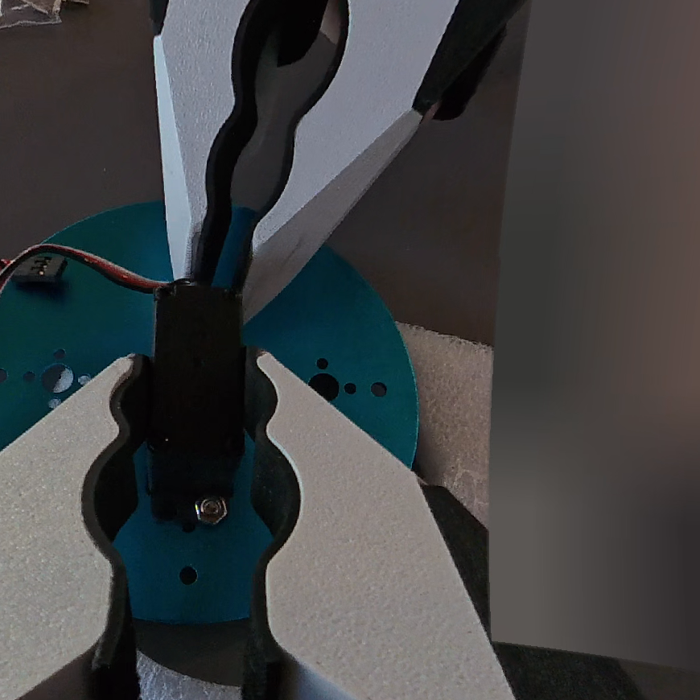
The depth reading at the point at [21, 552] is 2.9 in.
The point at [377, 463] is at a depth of 4.0 in.
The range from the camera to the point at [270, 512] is 4.1 in.
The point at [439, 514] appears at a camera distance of 3.7 in.
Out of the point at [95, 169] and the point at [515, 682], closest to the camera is the point at [515, 682].
